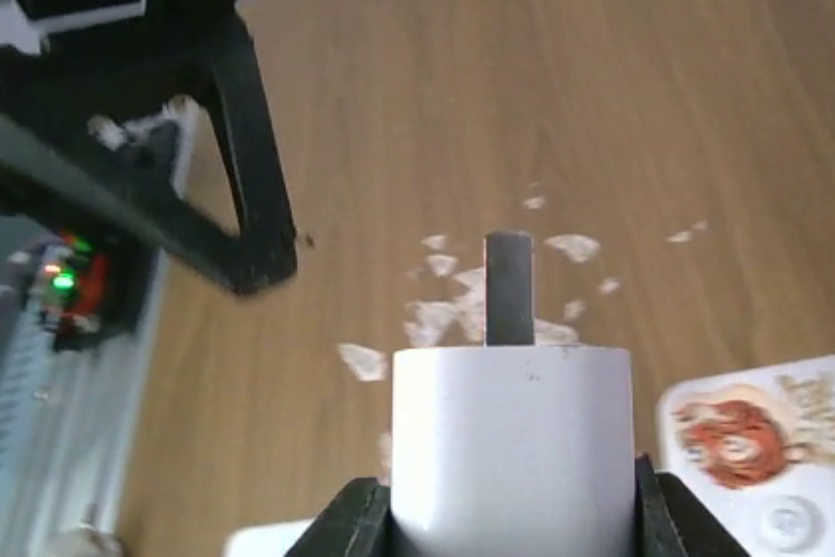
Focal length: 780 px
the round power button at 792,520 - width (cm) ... 1.3
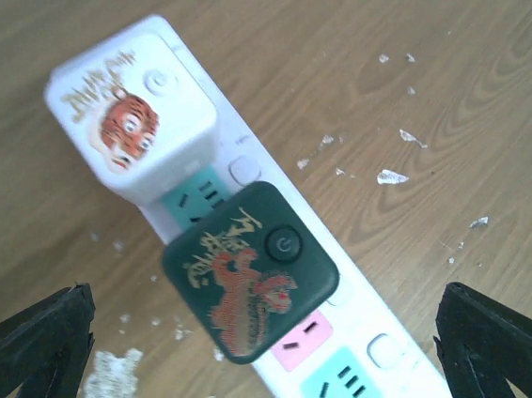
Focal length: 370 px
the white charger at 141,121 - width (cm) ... 5.5
